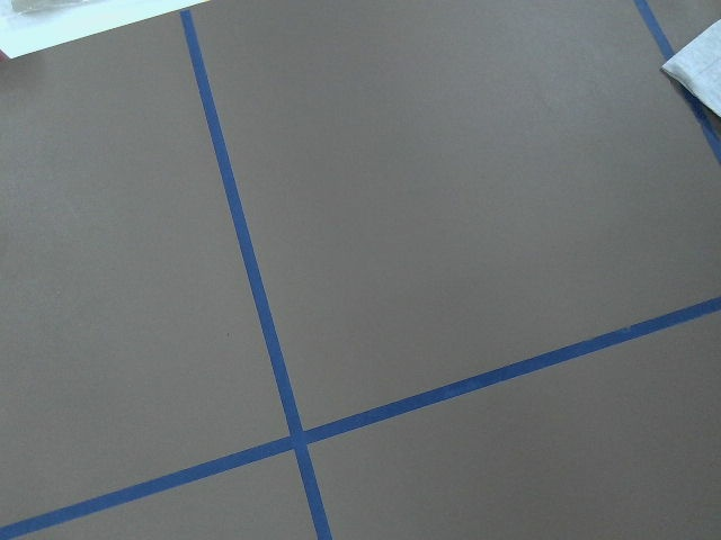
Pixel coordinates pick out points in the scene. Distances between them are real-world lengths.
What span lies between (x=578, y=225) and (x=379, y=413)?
0.22 m

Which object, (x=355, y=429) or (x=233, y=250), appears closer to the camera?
(x=355, y=429)

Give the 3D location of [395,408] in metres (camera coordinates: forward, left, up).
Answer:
(0.400, -0.027, -0.104)

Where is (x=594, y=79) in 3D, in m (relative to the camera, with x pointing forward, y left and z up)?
(0.460, -0.205, 0.171)

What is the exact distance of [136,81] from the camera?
47.2 cm

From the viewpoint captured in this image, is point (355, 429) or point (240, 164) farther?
point (240, 164)

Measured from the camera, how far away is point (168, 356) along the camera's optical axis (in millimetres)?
415

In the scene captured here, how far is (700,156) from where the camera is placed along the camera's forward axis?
440mm

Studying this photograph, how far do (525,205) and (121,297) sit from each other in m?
0.34

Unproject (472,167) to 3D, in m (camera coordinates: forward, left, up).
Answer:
(0.444, -0.094, 0.090)

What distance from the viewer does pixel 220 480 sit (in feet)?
1.29

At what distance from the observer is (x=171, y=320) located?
1.381ft

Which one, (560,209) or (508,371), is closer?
(508,371)

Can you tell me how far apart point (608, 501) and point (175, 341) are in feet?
1.15

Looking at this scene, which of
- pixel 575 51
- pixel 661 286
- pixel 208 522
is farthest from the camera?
pixel 575 51

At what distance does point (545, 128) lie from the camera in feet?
1.48

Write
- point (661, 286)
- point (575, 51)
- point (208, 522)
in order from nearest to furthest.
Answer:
1. point (208, 522)
2. point (661, 286)
3. point (575, 51)

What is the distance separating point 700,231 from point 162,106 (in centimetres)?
46.8

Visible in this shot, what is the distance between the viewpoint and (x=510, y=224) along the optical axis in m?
0.43

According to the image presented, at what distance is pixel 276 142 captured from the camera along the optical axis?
0.45 metres

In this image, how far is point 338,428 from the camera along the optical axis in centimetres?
39.9

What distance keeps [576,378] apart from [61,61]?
525 millimetres

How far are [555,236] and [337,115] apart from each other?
0.696 feet
